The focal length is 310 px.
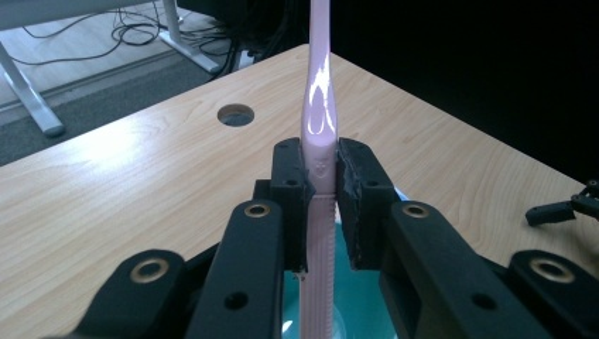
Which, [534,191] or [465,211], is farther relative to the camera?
[534,191]

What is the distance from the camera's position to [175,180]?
1.067 feet

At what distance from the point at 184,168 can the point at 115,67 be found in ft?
4.632

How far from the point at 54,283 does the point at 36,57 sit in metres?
1.661

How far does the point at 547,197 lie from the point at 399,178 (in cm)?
18.8

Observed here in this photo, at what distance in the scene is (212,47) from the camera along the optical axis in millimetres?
1689

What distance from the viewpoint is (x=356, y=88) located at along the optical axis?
0.486m

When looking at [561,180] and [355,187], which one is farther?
[561,180]

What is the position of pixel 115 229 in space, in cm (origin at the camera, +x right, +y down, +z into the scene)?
(-16.9, 5.5, 28.0)

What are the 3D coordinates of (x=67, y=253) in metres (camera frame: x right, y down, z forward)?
(-0.199, 0.072, 0.260)

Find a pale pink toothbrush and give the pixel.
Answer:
(319, 106)

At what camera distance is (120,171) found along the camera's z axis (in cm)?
32.4

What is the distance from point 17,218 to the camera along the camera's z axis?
0.276 metres

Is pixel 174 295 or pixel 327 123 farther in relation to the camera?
pixel 327 123

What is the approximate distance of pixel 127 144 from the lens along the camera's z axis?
351mm

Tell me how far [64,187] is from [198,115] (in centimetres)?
16.6

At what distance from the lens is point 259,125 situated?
0.400 m

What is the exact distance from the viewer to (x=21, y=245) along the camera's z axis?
26.0 centimetres
